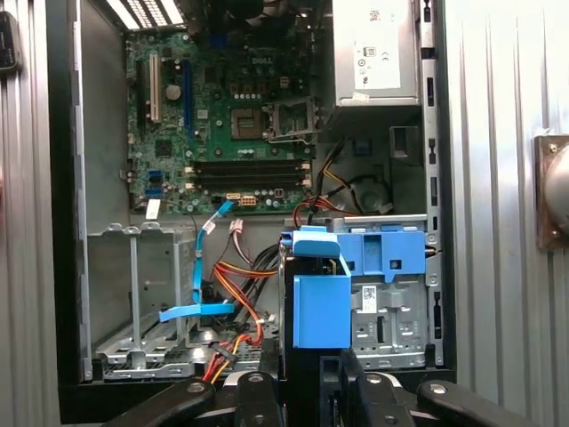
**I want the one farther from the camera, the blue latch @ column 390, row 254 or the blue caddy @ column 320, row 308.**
The blue latch

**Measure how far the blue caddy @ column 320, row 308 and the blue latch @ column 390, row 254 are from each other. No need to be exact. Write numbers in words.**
Twenty-two centimetres

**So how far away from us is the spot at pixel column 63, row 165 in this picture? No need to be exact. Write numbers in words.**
Thirty-one centimetres

